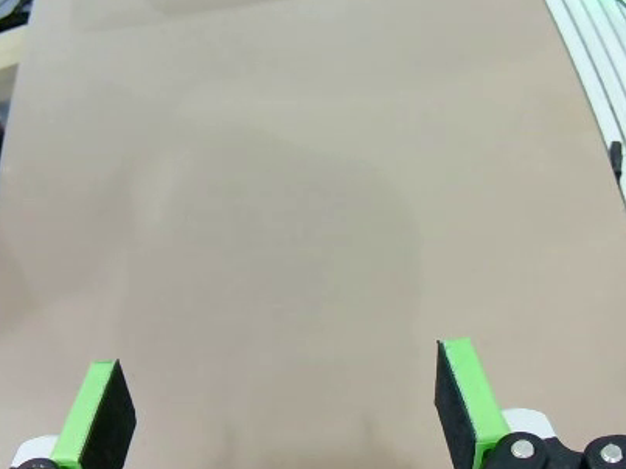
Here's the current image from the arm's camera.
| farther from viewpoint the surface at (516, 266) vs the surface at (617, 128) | the surface at (617, 128) |
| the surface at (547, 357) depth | 415mm |
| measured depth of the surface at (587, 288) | 431mm |
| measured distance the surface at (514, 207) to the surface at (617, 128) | 287mm |
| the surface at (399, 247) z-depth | 460mm |
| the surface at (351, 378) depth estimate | 426mm |
